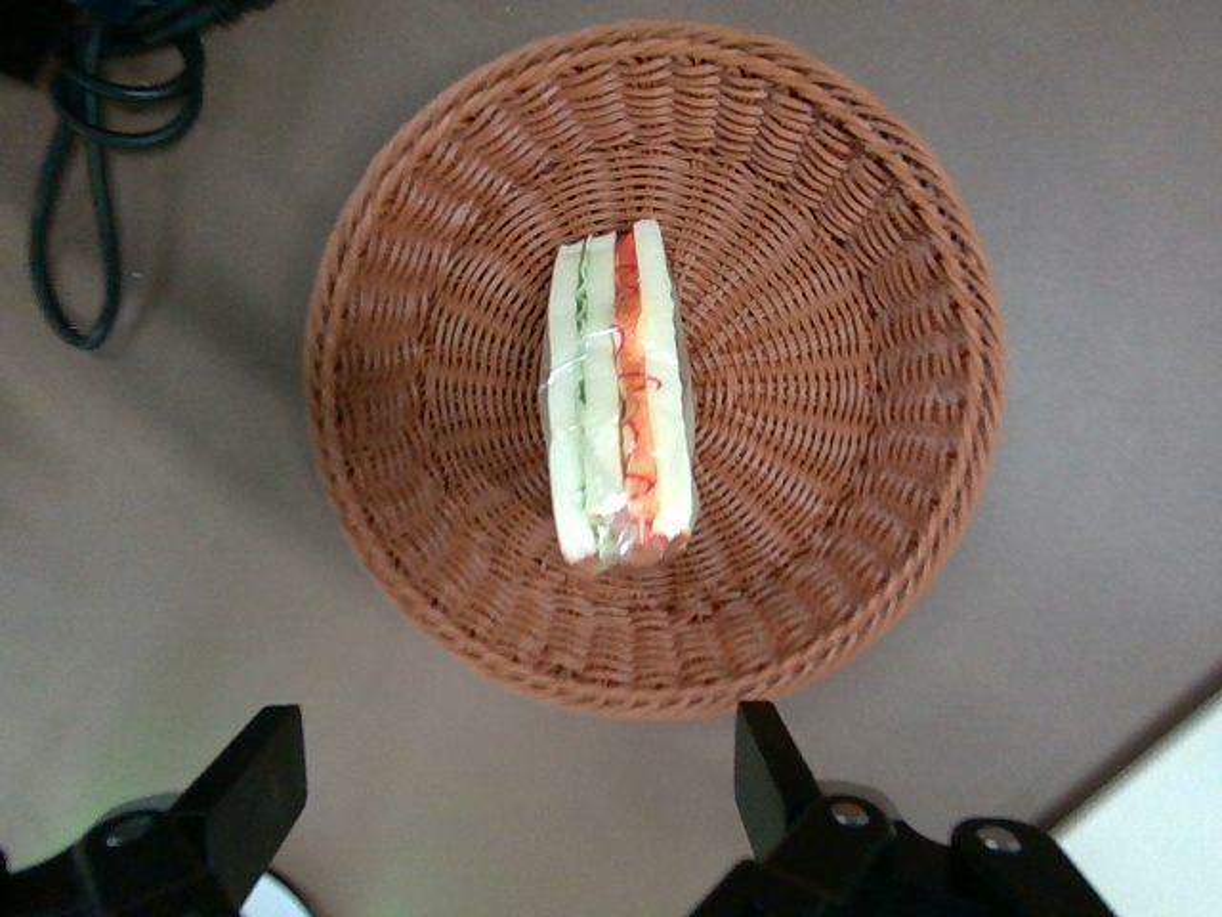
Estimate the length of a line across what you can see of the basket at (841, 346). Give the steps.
Physical span ≈ 29.0 cm
Edge pixels: (317, 454), (991, 285)
Span in pixels = √((991 - 317)² + (454 - 285)²) = 695 px
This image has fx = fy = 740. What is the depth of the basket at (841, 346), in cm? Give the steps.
Depth = focal length × physical span / span in pixels = 740 × 29.0 / 695 = 30.9 cm
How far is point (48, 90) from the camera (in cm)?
35.6
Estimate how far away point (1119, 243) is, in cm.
33.6
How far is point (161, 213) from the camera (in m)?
0.365
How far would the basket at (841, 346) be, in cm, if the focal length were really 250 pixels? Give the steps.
Depth = focal length × physical span / span in pixels = 250 × 29.0 / 695 = 10.4 cm
